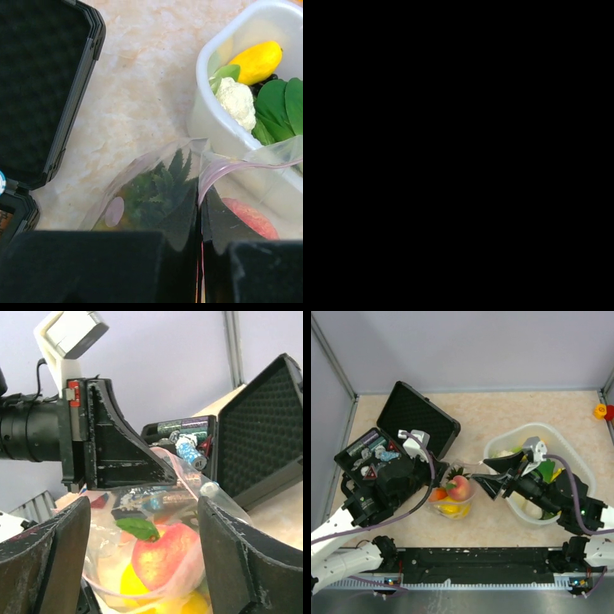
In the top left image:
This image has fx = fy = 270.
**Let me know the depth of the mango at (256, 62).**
roughly 0.447 m

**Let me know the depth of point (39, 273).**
roughly 0.033 m

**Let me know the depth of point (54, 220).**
roughly 0.382 m

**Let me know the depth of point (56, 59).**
roughly 0.314 m

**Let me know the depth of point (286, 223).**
roughly 0.429 m

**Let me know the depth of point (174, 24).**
roughly 0.543 m

